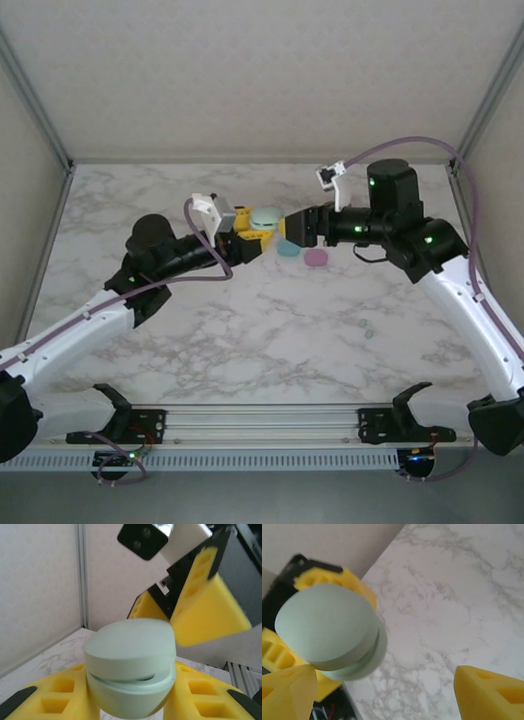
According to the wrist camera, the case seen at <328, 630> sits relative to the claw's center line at 2.2 centimeters up.
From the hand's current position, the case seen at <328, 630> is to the left.
